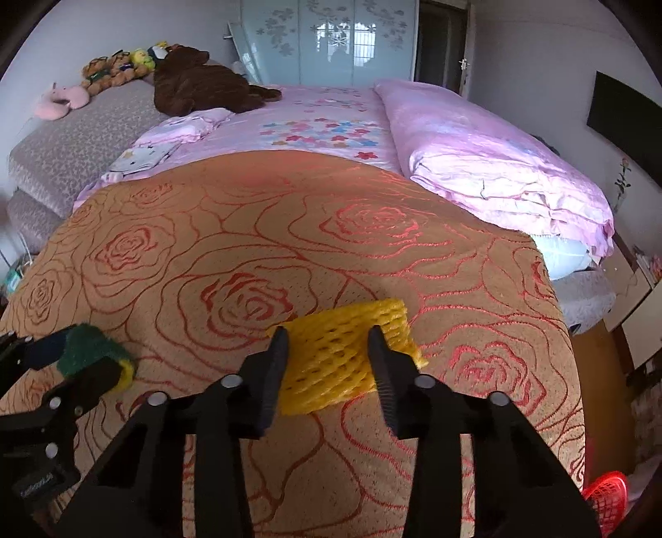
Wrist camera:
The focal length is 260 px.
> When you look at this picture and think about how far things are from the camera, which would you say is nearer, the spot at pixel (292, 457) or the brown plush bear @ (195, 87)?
the spot at pixel (292, 457)
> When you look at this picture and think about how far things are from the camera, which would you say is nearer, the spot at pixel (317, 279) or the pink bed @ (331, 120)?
the spot at pixel (317, 279)
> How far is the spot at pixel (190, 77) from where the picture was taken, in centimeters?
about 87.9 cm
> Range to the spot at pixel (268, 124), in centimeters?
about 85.5 cm
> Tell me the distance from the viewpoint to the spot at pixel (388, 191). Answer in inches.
about 9.9 in
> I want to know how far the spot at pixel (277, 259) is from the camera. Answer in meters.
about 0.173 m
